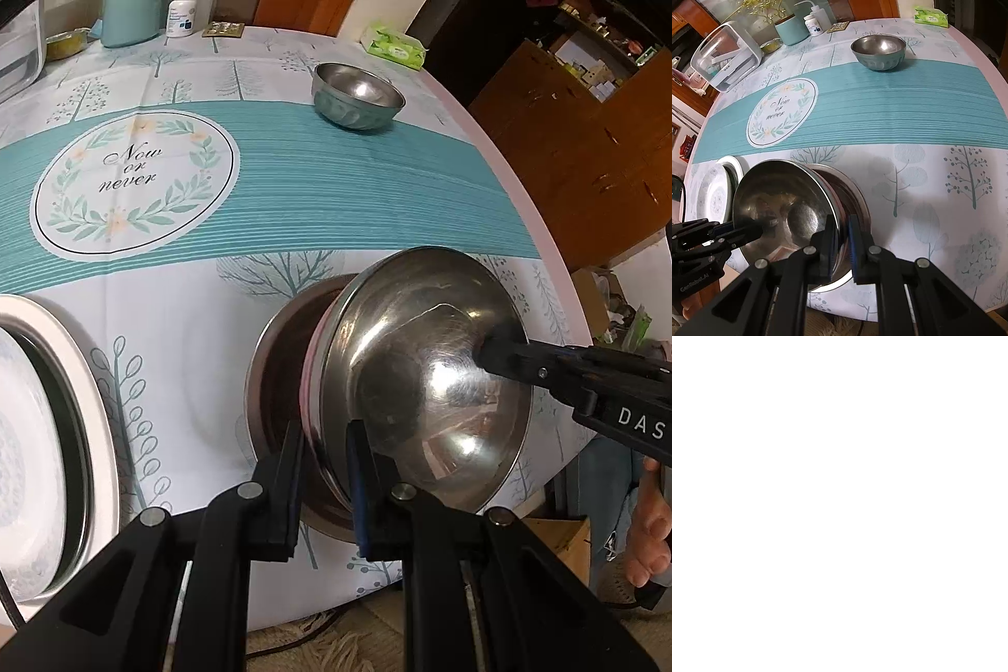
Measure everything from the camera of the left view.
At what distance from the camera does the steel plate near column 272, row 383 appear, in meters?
Roughly 0.15 m.
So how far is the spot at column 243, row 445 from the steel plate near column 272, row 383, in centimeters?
Approximately 6 cm.
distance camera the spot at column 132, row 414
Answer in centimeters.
Roughly 16 cm.
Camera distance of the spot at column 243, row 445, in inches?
About 7 in.
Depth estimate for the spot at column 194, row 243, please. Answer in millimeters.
Maybe 209 mm.
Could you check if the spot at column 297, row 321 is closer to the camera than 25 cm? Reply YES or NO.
YES
